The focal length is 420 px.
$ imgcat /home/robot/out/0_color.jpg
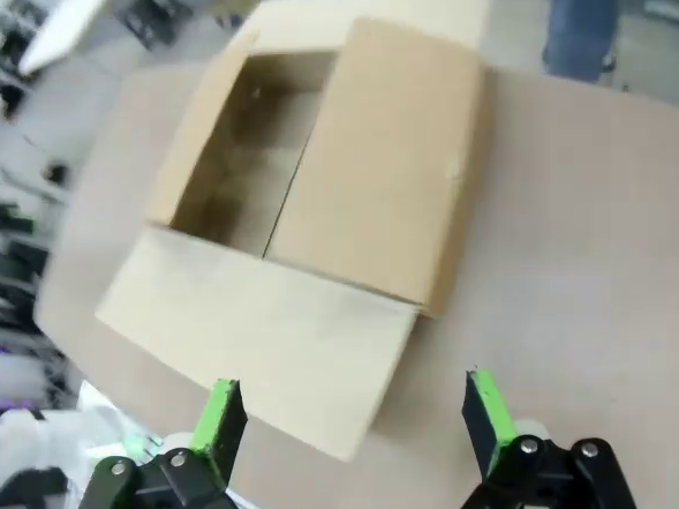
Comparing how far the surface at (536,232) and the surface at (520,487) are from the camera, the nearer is the surface at (520,487).
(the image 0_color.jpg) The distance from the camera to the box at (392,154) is 35 centimeters.
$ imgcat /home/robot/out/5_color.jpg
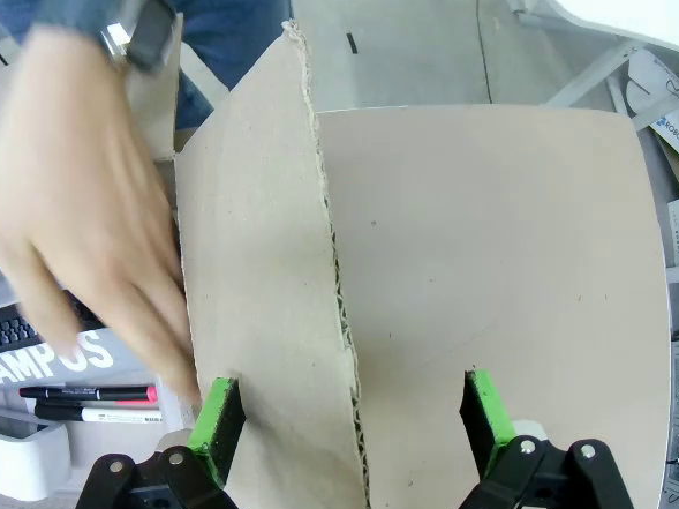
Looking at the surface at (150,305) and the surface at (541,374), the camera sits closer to the surface at (150,305).
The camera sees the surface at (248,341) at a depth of 14 centimeters.
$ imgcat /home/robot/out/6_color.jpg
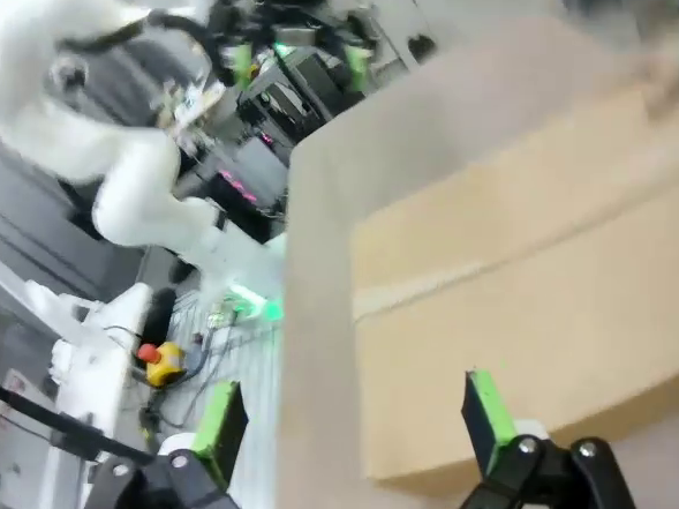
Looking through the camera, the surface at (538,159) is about 33 centimeters away.
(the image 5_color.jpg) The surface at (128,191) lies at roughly 18 centimeters from the camera.
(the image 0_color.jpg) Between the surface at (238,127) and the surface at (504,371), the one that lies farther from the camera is the surface at (238,127).
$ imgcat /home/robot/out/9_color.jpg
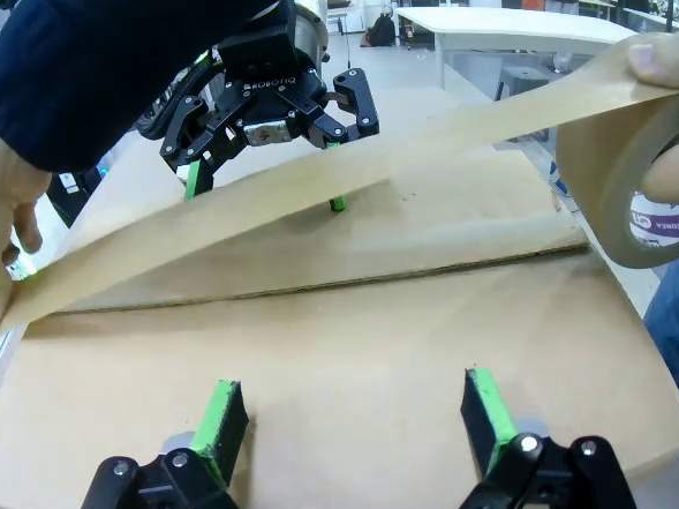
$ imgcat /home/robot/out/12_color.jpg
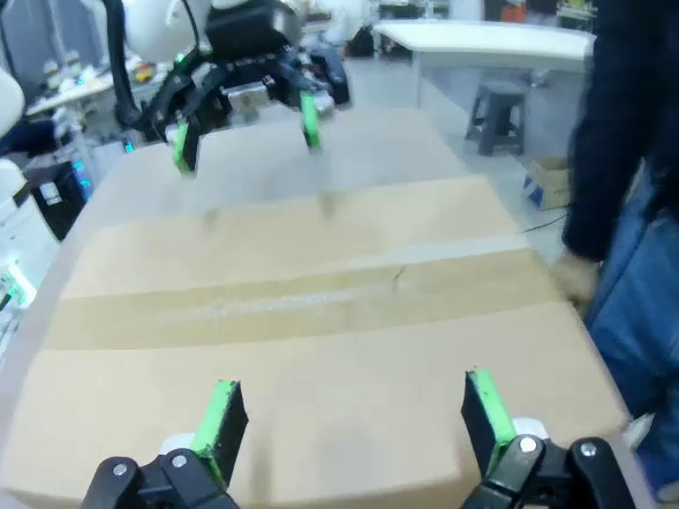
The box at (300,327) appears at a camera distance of 22 centimeters.
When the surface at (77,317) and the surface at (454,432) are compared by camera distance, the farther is the surface at (77,317).
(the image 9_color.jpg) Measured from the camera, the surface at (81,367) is 18 centimeters away.
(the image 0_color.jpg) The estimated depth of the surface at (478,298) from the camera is 39 centimeters.
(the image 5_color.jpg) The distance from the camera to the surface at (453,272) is 30 centimeters.
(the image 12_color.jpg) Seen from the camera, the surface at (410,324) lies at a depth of 21 centimeters.
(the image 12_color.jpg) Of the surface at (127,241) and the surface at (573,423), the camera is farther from the surface at (127,241).
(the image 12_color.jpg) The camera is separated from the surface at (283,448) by 16 centimeters.
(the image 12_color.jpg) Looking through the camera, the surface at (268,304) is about 23 centimeters away.
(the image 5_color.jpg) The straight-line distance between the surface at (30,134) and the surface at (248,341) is 14 centimeters.
